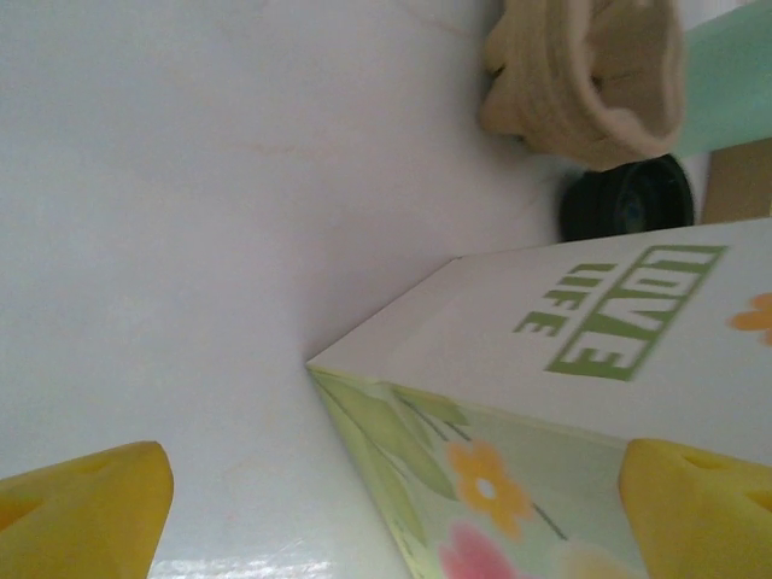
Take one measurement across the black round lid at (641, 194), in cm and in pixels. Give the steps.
Actual size ≈ 9.2 cm
Edge pixels: (559, 206), (691, 188)
Size in the image = √((691 − 559)² + (206 − 188)²) = 133 px
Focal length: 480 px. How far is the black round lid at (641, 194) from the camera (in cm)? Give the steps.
Depth = focal length × actual size ÷ size in the image = 480 × 9.2 ÷ 133 = 33.2 cm
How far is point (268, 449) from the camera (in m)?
0.20
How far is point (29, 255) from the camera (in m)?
0.16
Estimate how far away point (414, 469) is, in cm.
17.9
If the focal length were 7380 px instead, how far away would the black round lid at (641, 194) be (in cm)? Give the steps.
Depth = focal length × actual size ÷ size in the image = 7380 × 9.2 ÷ 133 = 510.5 cm
